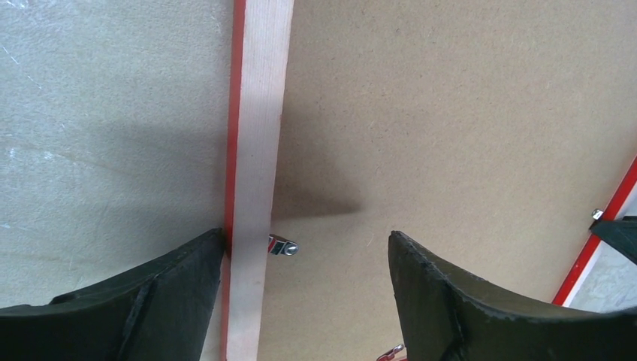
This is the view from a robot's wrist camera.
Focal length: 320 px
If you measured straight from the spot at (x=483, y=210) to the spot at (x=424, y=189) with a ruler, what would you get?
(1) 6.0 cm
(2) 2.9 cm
1
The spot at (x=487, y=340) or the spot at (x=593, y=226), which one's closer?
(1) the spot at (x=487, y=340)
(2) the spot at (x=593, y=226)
1
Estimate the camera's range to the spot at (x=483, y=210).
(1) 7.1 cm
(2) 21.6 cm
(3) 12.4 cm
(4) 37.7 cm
2
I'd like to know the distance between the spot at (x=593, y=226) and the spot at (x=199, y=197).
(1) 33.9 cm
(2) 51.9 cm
1
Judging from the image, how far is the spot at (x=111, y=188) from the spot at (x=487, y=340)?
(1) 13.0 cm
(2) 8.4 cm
1
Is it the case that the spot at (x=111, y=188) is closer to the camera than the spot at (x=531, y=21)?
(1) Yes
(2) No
1
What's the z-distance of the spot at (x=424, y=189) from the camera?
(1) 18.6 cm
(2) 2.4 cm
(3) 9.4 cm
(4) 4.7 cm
1
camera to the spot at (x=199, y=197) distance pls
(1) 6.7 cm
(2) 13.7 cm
2
